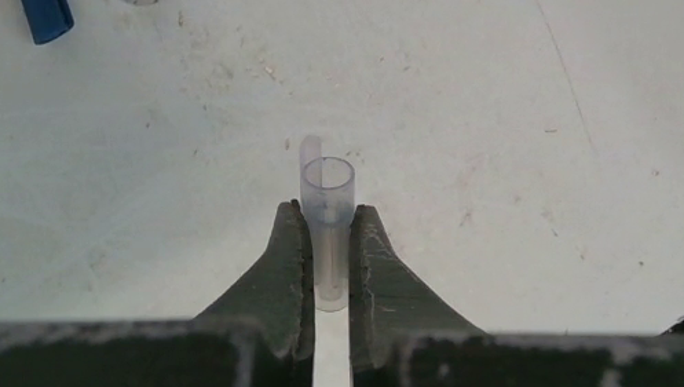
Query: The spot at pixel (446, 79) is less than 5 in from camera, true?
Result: no
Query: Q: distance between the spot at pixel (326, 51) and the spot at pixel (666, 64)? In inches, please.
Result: It comes to 6.9 in.
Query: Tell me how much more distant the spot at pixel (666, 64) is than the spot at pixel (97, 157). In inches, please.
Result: 2.9 in behind.
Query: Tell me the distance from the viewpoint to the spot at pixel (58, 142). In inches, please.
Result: I'd estimate 8.3 in.
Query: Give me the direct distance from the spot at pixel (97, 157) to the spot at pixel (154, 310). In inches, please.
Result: Roughly 2.4 in in a straight line.
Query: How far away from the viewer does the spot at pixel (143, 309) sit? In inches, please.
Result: Roughly 8.7 in.
